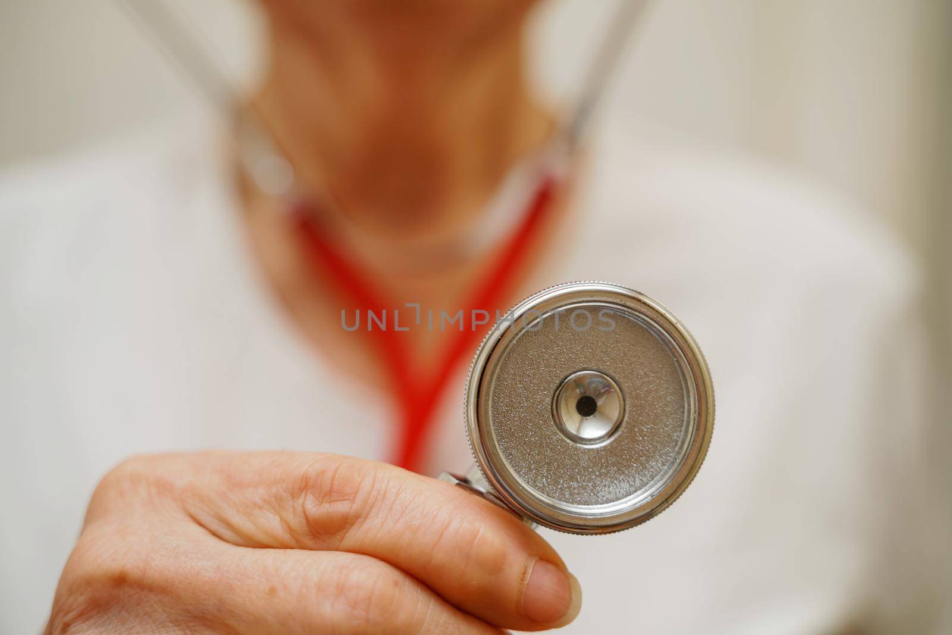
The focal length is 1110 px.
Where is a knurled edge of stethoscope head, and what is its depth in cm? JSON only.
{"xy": [707, 415], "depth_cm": 20.0}
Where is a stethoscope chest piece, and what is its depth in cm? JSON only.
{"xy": [586, 409], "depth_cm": 20.2}
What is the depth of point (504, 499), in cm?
20.2
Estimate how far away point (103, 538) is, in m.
0.223
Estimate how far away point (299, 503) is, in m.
0.215
